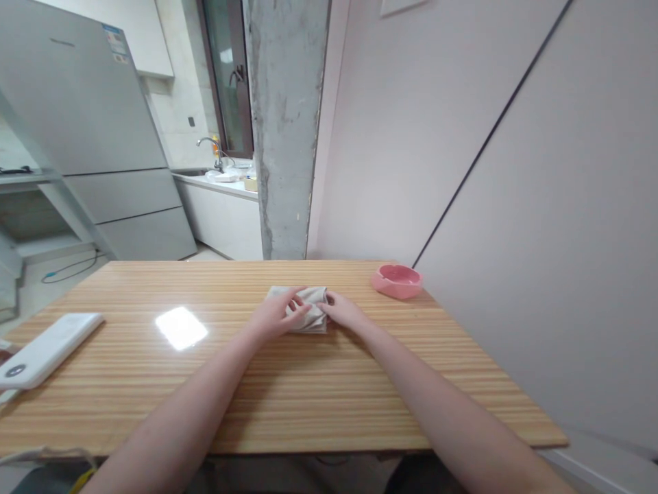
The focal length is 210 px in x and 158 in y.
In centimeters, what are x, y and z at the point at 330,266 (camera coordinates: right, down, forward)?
(0.2, 7.2, 62.1)

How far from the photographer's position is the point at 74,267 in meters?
1.377

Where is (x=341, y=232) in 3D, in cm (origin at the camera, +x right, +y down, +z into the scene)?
(4.0, -6.7, 75.8)

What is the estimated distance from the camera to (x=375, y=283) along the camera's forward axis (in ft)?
1.800

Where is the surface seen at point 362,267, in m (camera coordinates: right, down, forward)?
(0.090, 0.076, 0.635)

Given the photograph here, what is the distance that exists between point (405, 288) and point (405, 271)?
0.072 meters

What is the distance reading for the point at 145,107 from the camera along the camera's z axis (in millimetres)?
938

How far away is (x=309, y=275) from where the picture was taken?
58.3 centimetres

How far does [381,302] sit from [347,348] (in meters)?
0.169

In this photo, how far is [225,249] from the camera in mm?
1641

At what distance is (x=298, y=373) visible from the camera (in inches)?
13.15

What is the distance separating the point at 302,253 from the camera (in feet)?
2.823

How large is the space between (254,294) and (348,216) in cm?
43.6

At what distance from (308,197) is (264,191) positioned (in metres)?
0.214

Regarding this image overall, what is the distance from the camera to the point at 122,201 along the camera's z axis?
101.8cm

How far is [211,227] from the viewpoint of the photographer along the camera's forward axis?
1502mm

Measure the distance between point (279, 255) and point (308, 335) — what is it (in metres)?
0.637
